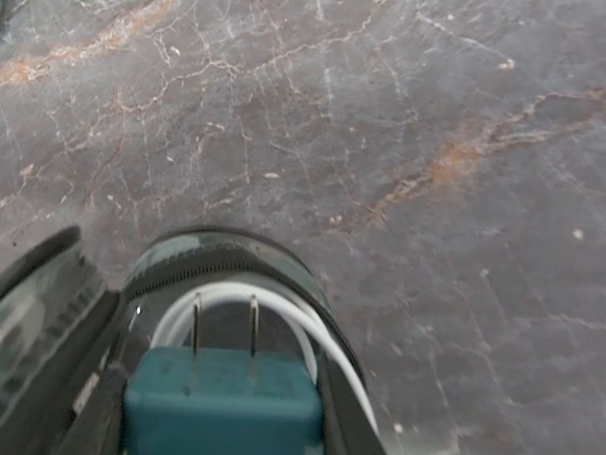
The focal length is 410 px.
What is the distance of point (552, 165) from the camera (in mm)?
136

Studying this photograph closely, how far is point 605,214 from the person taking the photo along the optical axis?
13.6 centimetres

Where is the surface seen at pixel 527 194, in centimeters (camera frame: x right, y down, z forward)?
(6.2, -1.1, 13.6)

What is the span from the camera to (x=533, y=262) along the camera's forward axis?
0.447 ft

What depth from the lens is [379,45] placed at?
0.446ft

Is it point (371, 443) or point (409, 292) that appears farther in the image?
point (409, 292)

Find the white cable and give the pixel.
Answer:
(271, 298)

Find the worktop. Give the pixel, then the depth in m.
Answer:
(453,135), 0.136 m

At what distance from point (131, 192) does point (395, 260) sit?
0.300 ft

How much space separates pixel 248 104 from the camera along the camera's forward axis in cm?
13.7

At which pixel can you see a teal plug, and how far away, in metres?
(220, 422), 0.079 metres

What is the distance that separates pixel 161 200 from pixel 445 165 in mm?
93

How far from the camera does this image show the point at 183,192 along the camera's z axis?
0.138 meters

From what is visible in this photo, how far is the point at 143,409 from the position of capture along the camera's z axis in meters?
0.076

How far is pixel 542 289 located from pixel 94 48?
166 mm

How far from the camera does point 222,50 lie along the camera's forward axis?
0.450 ft

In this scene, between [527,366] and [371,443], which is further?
[527,366]

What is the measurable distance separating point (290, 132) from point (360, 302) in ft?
0.181

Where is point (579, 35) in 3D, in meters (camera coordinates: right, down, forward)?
(0.078, -0.054, 0.135)
